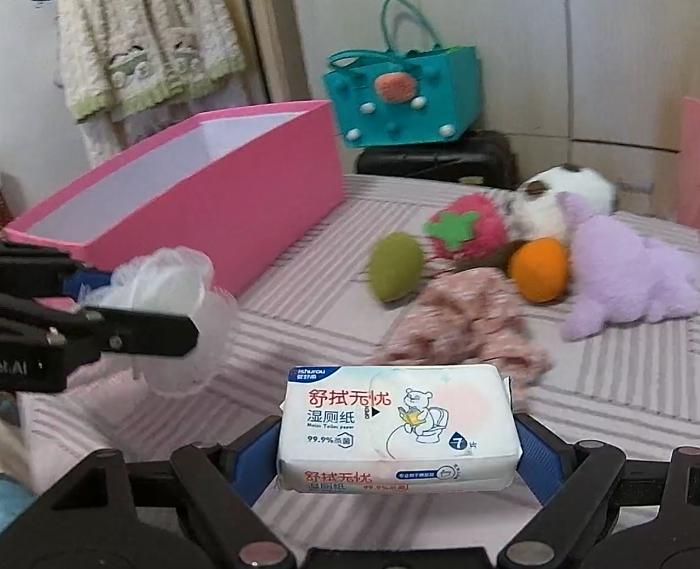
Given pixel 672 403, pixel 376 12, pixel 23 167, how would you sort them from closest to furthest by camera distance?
pixel 672 403 < pixel 376 12 < pixel 23 167

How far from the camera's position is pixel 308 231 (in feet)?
1.402

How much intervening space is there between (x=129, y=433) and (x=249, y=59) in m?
1.361

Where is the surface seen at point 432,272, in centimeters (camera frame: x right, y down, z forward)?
(6.1, -0.9, 33.4)

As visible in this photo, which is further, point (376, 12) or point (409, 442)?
point (376, 12)

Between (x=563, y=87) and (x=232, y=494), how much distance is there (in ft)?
3.611

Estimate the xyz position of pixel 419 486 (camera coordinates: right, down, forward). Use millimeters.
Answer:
(18, 54, 112)

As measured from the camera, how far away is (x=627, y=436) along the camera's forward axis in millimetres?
186

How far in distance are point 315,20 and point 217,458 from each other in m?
1.224

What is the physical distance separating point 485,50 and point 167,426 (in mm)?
1033

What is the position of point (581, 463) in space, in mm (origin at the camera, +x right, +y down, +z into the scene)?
(47, 36, 78)

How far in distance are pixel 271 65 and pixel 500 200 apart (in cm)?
116.5

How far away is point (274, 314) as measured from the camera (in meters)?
0.326

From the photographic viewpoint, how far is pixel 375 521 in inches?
7.14

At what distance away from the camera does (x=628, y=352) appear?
0.232 m

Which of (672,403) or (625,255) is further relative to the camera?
(625,255)

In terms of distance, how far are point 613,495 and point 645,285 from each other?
21.5cm

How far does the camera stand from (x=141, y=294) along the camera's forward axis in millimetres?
180

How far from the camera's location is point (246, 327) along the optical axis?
1.043ft

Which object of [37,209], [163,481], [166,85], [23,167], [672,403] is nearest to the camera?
[163,481]

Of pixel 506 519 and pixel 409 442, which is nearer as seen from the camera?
pixel 409 442

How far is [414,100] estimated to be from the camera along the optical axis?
89.6cm

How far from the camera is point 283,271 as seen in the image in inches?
14.68
